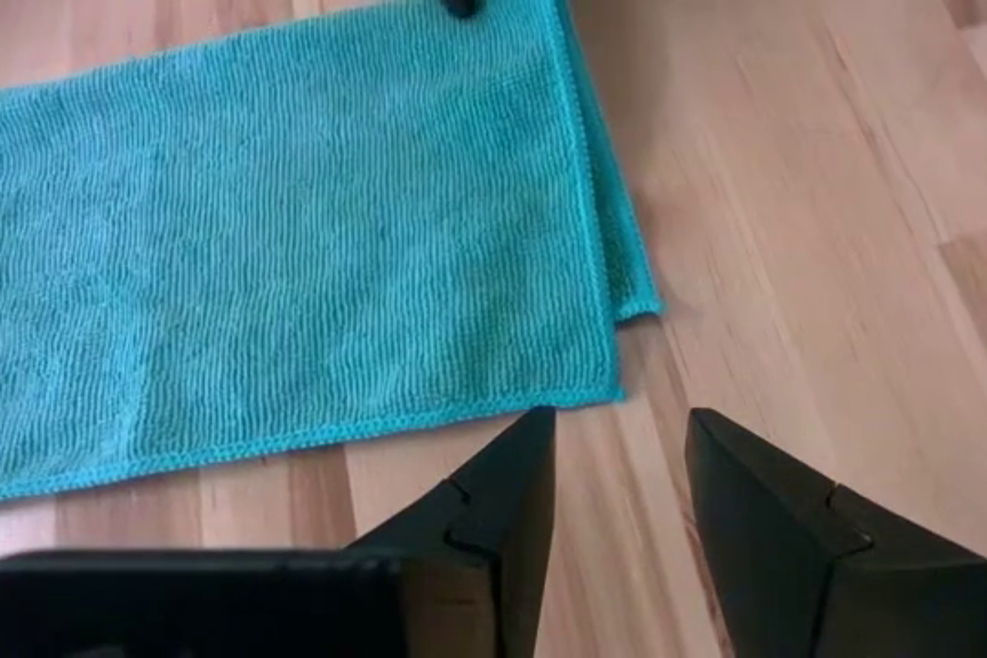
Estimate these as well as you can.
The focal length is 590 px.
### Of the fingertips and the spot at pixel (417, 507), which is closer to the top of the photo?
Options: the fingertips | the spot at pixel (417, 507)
the fingertips

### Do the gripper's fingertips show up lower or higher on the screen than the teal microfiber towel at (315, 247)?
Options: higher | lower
lower

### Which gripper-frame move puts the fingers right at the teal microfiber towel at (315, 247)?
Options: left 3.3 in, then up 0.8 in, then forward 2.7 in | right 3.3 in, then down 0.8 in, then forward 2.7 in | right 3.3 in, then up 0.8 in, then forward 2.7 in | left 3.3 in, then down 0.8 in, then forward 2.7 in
left 3.3 in, then up 0.8 in, then forward 2.7 in

